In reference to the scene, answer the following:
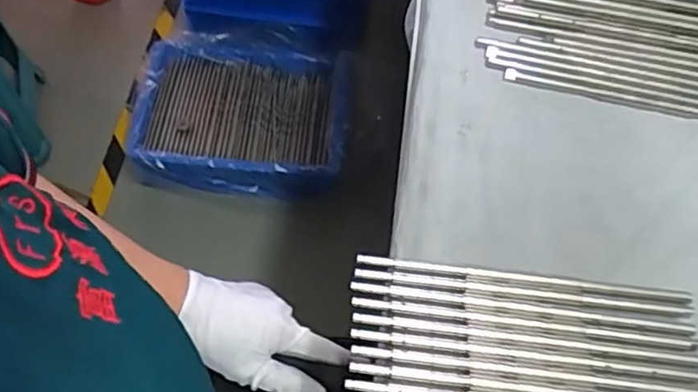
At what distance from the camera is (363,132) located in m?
1.388

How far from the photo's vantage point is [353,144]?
4.384 feet

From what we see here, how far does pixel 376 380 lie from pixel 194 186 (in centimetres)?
96.8

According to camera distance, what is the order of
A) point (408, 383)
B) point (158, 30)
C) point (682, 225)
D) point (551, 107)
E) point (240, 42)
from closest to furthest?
1. point (408, 383)
2. point (682, 225)
3. point (551, 107)
4. point (240, 42)
5. point (158, 30)

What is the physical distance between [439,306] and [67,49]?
155.7 cm

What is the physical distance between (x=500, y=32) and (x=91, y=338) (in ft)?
1.380

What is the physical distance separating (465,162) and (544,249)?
8.4 cm

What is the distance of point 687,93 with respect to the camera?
0.515 metres

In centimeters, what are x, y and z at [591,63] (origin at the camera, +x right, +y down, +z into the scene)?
(19.5, -10.6, 51.8)

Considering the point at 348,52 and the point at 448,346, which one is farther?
the point at 348,52

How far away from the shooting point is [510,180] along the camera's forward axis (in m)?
0.458

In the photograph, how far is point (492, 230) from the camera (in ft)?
1.418

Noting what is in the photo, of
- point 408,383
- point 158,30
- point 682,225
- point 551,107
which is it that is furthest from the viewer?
point 158,30

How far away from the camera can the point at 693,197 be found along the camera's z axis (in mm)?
460

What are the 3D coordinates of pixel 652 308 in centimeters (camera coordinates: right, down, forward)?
(19.0, 7.0, 40.6)

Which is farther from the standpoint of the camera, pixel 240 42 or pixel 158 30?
pixel 158 30

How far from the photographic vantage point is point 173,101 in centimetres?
131.3

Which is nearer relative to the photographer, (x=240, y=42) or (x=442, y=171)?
(x=442, y=171)

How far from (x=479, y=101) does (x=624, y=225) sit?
0.138 metres

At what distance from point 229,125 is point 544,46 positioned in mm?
879

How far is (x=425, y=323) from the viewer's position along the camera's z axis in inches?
15.26

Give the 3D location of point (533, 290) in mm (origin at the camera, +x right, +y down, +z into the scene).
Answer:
(116, 59, 406)

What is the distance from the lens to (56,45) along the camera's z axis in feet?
5.447
